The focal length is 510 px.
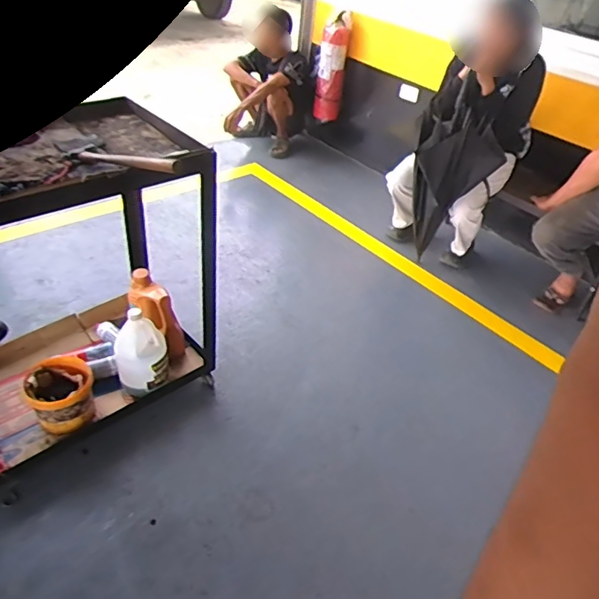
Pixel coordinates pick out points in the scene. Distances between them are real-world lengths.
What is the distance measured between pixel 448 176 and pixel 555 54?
0.671m

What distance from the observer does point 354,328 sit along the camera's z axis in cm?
196.8

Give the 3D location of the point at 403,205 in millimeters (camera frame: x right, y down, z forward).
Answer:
(464, -418, 2294)

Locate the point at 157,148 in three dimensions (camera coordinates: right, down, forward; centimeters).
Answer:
(-36.2, -38.5, 131.0)

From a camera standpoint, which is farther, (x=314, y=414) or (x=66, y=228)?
(x=66, y=228)

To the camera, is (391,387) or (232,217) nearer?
(391,387)

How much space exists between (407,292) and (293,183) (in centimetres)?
96.1

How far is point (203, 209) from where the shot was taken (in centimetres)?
131.8

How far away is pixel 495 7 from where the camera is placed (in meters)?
1.846

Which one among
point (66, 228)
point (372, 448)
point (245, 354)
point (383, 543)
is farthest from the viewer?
point (66, 228)

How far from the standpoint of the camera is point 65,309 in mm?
1900

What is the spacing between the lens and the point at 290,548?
1.274 metres

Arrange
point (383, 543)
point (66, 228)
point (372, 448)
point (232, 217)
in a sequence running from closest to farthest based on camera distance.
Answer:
point (383, 543) → point (372, 448) → point (66, 228) → point (232, 217)

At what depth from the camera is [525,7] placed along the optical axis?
1826 millimetres

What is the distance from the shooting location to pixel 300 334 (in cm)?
192.7

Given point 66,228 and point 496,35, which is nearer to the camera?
point 496,35

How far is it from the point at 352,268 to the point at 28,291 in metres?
1.295

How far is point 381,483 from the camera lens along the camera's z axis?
4.932 feet

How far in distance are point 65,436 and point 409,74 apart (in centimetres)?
229.4

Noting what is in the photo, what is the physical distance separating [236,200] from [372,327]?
1.053 m

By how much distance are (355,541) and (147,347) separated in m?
0.765

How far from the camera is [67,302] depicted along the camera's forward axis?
193.2cm

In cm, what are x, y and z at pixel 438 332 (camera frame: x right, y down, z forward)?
(53.1, 12.7, 196.1)
